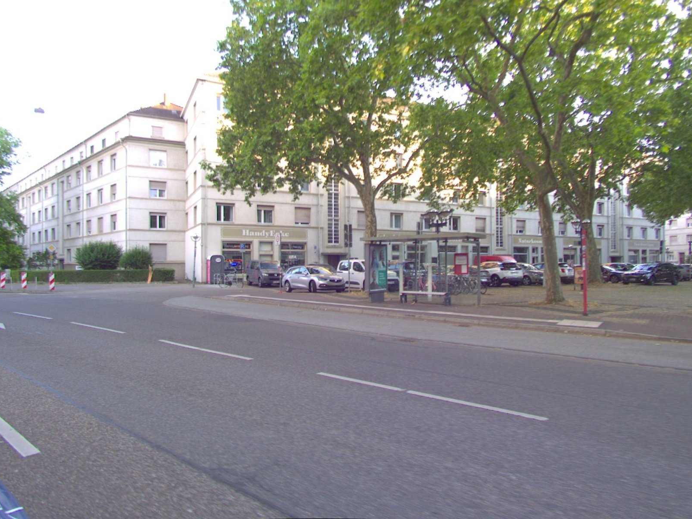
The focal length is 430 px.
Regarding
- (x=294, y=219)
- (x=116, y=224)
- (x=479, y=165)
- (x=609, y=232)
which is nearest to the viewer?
(x=479, y=165)

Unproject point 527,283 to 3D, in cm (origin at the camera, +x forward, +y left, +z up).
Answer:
(2922, -1188, -150)

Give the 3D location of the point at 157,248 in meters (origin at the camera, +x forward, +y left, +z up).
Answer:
(41.48, 18.55, 1.04)

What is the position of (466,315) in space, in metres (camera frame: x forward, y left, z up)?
(13.11, -3.59, -1.61)

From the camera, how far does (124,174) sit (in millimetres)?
40750

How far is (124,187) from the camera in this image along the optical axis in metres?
40.7

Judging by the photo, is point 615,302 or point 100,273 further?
point 100,273

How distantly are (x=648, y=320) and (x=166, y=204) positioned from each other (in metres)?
40.1

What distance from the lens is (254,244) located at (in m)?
36.8

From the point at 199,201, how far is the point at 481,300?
83.8ft

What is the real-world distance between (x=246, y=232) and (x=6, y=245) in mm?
29935

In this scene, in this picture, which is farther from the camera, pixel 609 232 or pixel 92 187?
pixel 609 232

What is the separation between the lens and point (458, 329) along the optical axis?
11.2 meters

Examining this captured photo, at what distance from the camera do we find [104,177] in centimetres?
4418

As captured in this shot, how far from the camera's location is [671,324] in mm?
10696

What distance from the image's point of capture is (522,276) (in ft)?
91.7

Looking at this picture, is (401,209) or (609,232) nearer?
(401,209)

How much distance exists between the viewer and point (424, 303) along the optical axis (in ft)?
54.6

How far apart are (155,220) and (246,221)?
14.3 meters

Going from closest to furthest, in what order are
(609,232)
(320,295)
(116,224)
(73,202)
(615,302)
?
(615,302) < (320,295) < (116,224) < (73,202) < (609,232)

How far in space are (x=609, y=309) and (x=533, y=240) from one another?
4243 centimetres

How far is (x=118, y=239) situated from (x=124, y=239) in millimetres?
1554

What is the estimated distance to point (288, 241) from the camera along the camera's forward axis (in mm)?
38342
